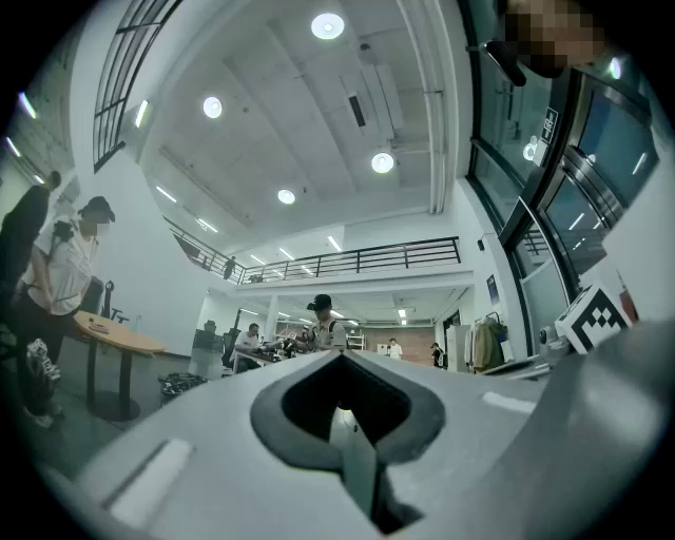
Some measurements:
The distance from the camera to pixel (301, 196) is 4968 mm.
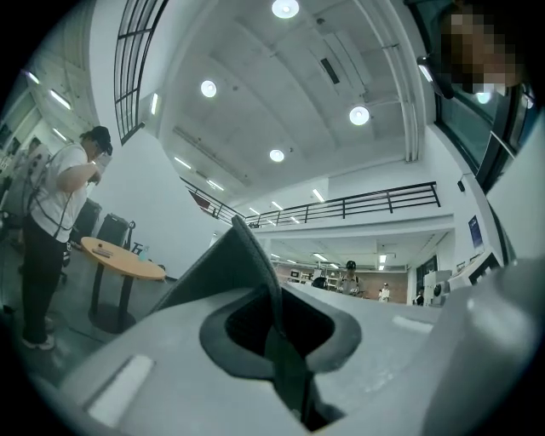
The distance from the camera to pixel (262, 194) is 6022 mm.
